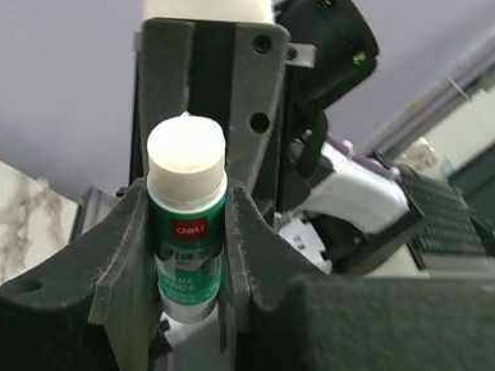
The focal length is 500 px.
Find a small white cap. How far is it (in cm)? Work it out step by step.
Pixel: (186, 146)
Edge pixels: (186, 114), (186, 210)
Size in pixels = 210 - 114 = 96 px
Actual size ≈ 2.3 cm
Distance from the camera = focal length × actual size / size in pixels = 500 × 2.3 / 96 = 12.0 cm
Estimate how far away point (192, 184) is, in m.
0.113
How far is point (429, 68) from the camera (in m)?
0.744
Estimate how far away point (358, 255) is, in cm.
52.4
